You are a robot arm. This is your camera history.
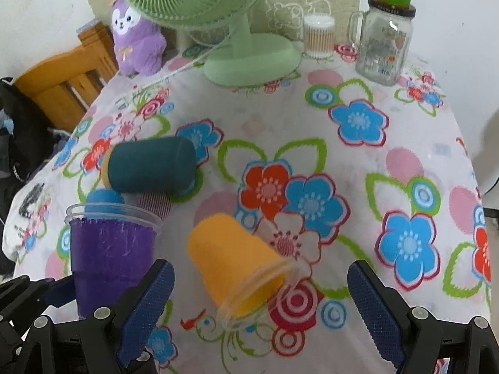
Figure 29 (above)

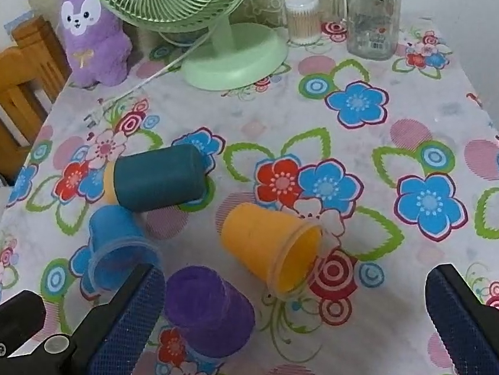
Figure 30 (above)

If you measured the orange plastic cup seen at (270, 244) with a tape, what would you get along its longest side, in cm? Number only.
9.6
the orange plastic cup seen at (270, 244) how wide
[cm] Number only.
6.1
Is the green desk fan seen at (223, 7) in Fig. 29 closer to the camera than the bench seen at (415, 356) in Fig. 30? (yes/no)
yes
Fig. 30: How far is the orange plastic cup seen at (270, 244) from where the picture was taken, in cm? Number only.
29.4
